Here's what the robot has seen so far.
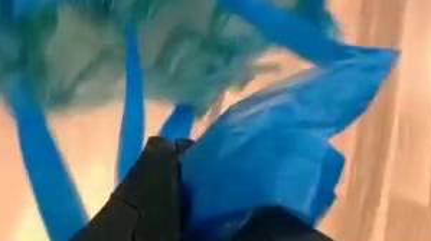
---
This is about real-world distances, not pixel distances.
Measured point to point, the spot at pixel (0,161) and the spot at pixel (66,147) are 2.0 in apart.
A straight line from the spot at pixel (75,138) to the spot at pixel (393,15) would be 13.8 in long.
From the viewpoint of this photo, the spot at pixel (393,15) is 20.1 in away.
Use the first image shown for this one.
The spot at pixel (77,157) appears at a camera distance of 14.2 in.
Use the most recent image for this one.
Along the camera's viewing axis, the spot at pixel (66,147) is 14.1 in out.
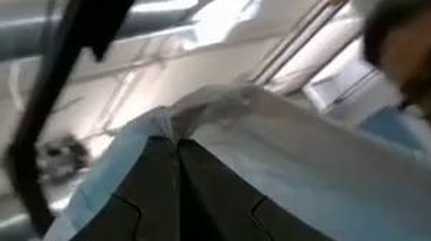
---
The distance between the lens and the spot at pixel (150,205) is 2.8 in.
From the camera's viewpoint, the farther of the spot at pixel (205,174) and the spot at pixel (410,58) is the spot at pixel (410,58).
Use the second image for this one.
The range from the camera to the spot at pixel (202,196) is 3.1 in.
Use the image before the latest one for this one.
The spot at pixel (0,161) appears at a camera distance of 13.2 in.
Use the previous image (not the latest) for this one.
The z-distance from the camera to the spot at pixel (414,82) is 19.9 in.
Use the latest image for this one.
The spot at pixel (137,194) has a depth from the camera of 3.0 in.
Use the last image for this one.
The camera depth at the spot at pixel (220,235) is 2.6 in.
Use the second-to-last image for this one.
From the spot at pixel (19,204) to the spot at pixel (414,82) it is 15.6 in.
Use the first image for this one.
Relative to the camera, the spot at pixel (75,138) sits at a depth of 14.2 in.
